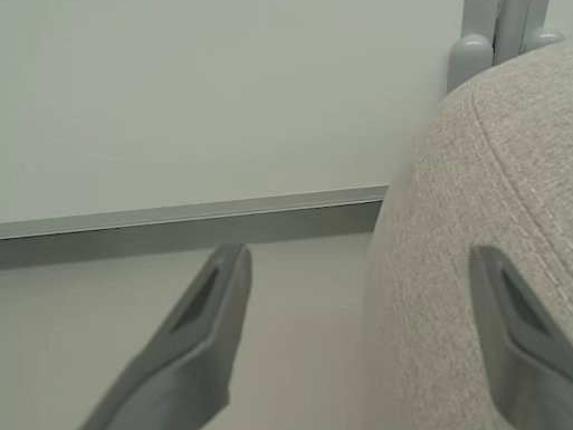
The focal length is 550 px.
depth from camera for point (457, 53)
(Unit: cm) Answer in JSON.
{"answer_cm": 52.5}
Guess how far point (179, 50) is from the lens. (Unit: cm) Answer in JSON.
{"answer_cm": 52.2}
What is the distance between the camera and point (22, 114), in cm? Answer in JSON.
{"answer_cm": 55.1}
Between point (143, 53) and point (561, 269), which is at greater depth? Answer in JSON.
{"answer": "point (143, 53)"}
